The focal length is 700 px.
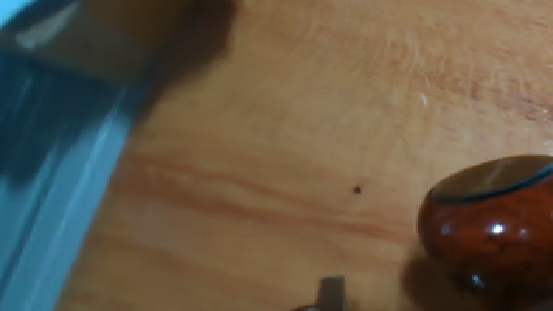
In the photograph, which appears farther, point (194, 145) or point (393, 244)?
point (194, 145)

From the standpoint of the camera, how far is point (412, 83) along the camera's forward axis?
36.9 centimetres

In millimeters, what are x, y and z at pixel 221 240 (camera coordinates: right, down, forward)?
(-30, 46, 390)

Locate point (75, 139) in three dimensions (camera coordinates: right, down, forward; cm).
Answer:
(-11.8, -1.0, 43.2)

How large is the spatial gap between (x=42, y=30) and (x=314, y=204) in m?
0.16

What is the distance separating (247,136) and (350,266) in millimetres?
92

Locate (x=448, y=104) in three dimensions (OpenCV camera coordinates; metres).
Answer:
(0.090, -0.026, 0.361)

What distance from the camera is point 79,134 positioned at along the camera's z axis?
1.414 feet

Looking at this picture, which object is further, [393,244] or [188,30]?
[188,30]

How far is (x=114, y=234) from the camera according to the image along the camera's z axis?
41.2cm

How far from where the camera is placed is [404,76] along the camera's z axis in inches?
14.60

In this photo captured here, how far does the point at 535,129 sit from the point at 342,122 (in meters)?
0.10

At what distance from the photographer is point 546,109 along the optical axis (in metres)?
0.34

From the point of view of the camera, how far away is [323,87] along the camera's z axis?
1.262 ft

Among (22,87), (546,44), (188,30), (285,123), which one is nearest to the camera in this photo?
(546,44)

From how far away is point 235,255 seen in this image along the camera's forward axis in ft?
1.27

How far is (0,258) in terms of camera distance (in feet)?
1.43

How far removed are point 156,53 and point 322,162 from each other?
0.393 feet

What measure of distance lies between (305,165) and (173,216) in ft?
0.26

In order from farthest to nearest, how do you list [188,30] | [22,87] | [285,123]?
[22,87]
[188,30]
[285,123]

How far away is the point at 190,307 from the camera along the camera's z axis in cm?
39.0

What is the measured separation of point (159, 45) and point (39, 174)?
106mm
